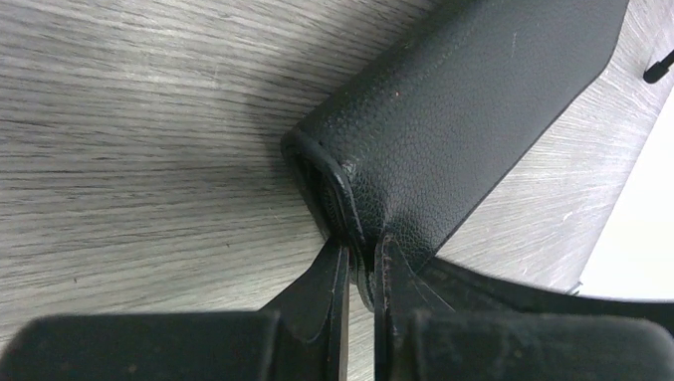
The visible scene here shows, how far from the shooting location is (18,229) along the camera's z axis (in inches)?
3.71

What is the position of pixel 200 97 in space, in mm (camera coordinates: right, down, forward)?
(-34, -23, 110)

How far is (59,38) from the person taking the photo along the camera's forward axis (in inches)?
3.37

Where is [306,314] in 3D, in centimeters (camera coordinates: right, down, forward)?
(-0.5, 2.3, 7.9)

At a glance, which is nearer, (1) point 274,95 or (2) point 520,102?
(1) point 274,95

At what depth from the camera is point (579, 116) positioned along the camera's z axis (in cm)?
33.5

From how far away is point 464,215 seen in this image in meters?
0.191

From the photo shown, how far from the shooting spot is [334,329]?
3.29 inches

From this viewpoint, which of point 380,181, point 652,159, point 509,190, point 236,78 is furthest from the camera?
point 652,159

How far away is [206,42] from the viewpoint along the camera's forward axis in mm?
105

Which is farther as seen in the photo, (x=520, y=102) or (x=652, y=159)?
(x=652, y=159)

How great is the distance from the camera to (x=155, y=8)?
95 mm

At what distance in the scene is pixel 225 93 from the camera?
0.114 metres

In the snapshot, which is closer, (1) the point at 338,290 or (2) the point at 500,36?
(1) the point at 338,290

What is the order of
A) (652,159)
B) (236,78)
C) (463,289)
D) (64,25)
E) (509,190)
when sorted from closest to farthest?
(64,25), (236,78), (463,289), (509,190), (652,159)

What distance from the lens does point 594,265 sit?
28.11 inches

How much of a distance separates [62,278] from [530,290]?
16.7 centimetres

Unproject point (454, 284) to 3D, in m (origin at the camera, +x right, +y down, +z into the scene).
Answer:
(0.053, 0.042, 0.190)

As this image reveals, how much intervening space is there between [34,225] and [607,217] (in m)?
0.738

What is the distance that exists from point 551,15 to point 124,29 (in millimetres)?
176

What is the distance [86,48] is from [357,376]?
210mm
